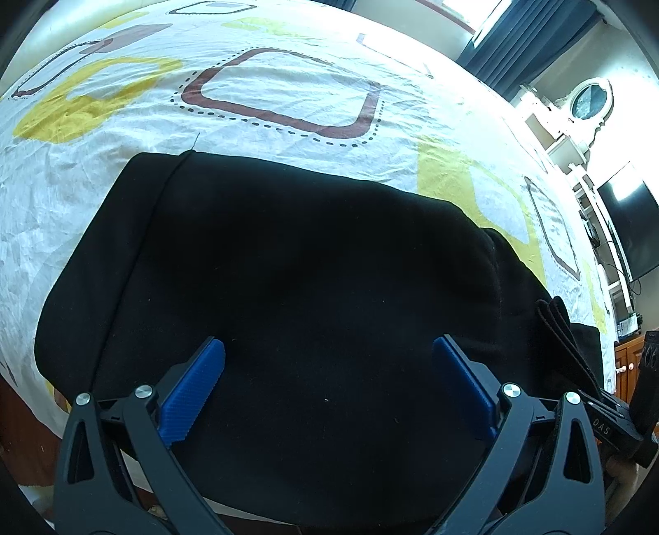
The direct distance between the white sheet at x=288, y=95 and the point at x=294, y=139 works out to 8.5cm.
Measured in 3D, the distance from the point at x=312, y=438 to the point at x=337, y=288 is 7.8cm.
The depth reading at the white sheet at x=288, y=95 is 22.7cm.
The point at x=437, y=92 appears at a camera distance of 43.0cm.
